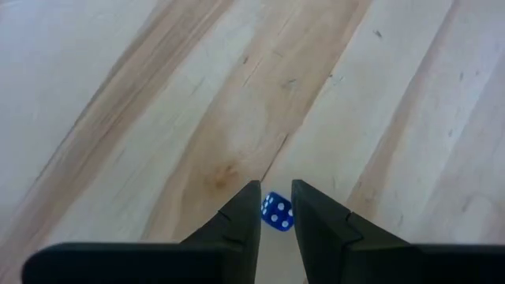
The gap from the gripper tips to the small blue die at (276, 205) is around 1.3cm.
